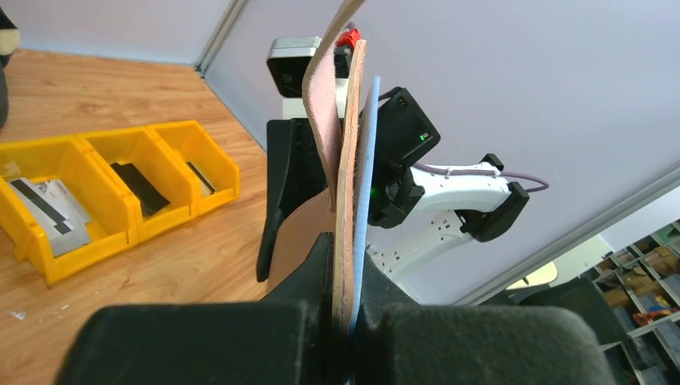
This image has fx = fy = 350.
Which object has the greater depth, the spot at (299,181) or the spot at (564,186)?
the spot at (564,186)
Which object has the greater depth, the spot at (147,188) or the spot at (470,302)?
the spot at (470,302)
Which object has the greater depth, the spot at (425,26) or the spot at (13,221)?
the spot at (425,26)
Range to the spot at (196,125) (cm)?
70.8cm
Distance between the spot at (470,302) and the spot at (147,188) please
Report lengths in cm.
79.9cm
